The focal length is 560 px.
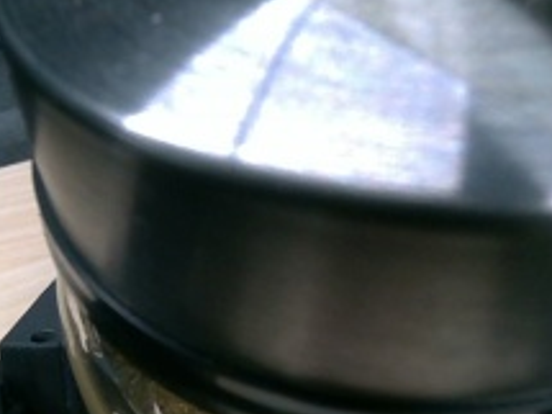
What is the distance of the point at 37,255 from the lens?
0.364 metres

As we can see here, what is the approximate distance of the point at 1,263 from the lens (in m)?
0.358

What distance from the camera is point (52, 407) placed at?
0.072 meters

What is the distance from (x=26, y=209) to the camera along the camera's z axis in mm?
404

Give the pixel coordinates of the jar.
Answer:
(381, 248)
